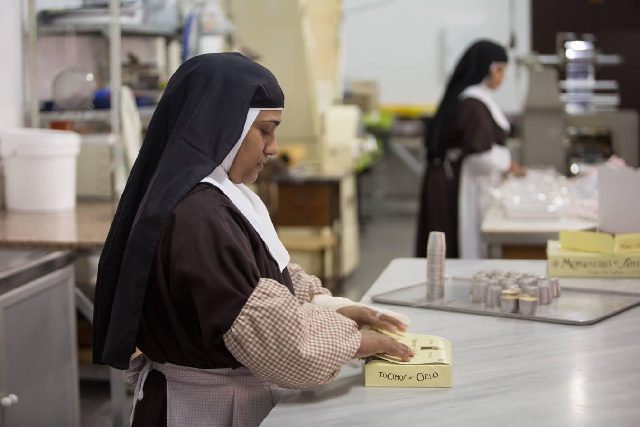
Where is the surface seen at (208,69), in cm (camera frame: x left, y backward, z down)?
(20, -136, -26)

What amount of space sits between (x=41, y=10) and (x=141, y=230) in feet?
9.32

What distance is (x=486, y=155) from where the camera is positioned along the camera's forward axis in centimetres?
430

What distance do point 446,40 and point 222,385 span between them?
968 centimetres

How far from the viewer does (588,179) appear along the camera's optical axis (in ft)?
11.5

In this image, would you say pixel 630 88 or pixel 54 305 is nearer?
pixel 54 305

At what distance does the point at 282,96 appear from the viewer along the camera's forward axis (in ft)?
4.81

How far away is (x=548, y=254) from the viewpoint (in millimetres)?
2250

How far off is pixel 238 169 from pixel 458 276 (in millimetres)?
993

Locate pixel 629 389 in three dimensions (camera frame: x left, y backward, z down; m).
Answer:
(-0.56, -1.37, 0.32)

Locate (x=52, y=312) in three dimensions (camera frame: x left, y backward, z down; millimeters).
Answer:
(916, -2576, 339)

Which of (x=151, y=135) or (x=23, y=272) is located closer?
(x=151, y=135)

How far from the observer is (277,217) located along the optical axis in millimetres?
5383

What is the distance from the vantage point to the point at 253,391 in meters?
1.45

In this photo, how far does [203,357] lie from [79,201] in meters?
2.49

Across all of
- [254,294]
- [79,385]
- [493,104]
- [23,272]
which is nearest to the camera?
[254,294]

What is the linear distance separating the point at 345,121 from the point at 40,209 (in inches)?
121

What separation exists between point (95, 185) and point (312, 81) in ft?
7.48

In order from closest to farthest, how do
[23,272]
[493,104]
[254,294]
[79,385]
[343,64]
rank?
[254,294]
[23,272]
[79,385]
[493,104]
[343,64]

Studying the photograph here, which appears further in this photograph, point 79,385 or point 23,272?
point 79,385

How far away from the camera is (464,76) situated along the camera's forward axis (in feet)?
14.8

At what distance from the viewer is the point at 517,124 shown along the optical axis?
9.38 m

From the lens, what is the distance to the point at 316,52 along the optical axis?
6.44 metres
